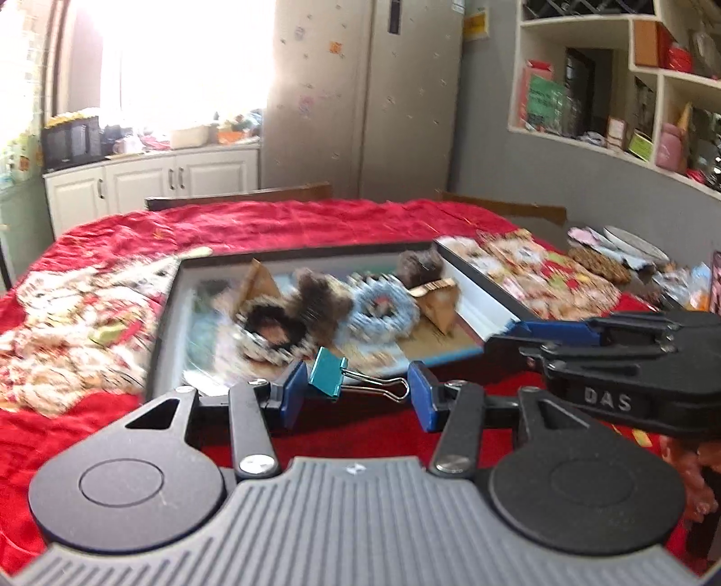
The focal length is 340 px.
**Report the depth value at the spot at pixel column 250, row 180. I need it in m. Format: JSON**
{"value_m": 1.66}

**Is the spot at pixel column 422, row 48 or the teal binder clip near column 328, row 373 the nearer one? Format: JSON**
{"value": "teal binder clip near column 328, row 373"}

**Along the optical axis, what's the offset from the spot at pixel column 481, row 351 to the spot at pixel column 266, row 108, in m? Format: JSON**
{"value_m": 0.99}

